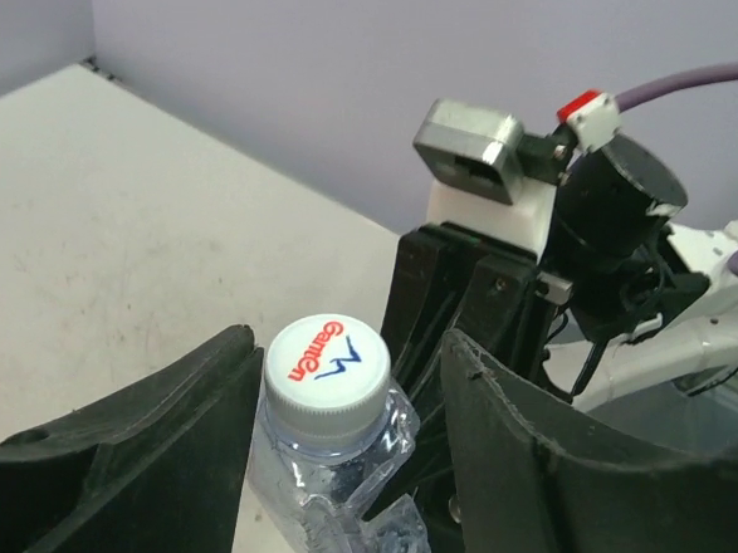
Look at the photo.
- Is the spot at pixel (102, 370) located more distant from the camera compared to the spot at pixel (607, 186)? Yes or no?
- Yes
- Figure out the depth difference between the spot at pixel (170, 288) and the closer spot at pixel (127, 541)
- It's 55.4 centimeters farther away.
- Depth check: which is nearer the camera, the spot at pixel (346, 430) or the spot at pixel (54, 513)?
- The spot at pixel (54, 513) is in front.
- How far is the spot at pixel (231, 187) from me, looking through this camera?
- 76.2 centimeters.
